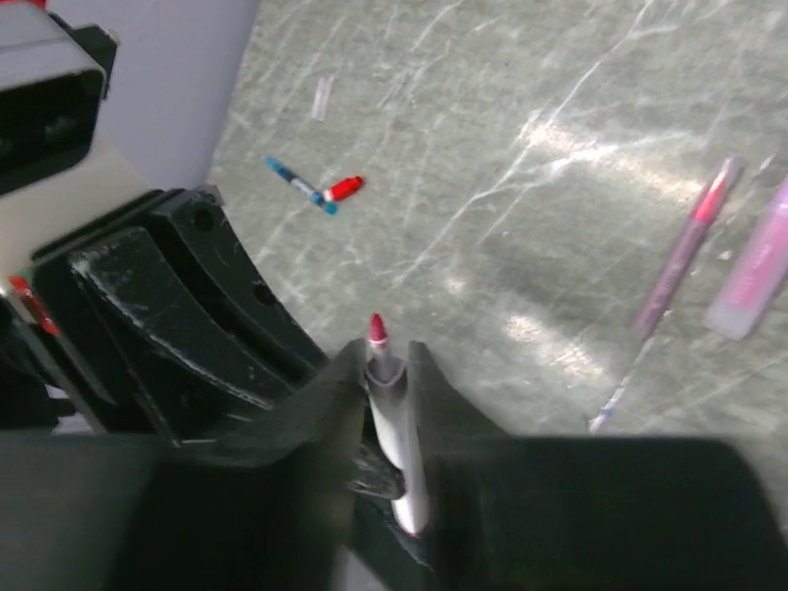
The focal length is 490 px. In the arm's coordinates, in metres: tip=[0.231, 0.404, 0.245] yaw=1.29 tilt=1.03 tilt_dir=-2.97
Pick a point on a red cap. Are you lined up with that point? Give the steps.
Red cap: at (346, 187)
Going straight down, the gripper lands at: (594, 322)
Error right in the image ~ -0.214 m
Error up in the image ~ 0.117 m
Image right, in the arm's axes = (cos(yaw), sin(yaw)) = (cos(1.29), sin(1.29)) = (0.277, 0.961)
Image up, in the arm's axes = (-sin(yaw), cos(yaw)) = (-0.961, 0.277)
Move = error right * image right + error up * image up = -0.214 * (0.277, 0.961) + 0.117 * (-0.961, 0.277) = (-0.172, -0.173) m
Target = tip + move = (0.231, 0.404) + (-0.172, -0.173) = (0.059, 0.231) m
Length of the move = sqrt((-0.172)**2 + (-0.173)**2) = 0.244 m
Lined up (within 0.02 m)? 0.244 >= 0.02, so no
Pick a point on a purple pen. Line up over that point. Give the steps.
Purple pen: at (715, 191)
Going straight down, the gripper lands at: (594, 322)
Error right in the image ~ 0.073 m
Error up in the image ~ 0.080 m
Image right, in the arm's axes = (cos(yaw), sin(yaw)) = (cos(1.29), sin(1.29)) = (0.277, 0.961)
Image up, in the arm's axes = (-sin(yaw), cos(yaw)) = (-0.961, 0.277)
Move = error right * image right + error up * image up = 0.073 * (0.277, 0.961) + 0.080 * (-0.961, 0.277) = (-0.057, 0.092) m
Target = tip + move = (0.231, 0.404) + (-0.057, 0.092) = (0.174, 0.496) m
Length of the move = sqrt((-0.057)**2 + 0.092**2) = 0.108 m
Lined up to begin with (within 0.02 m)? 0.108 >= 0.02, so no
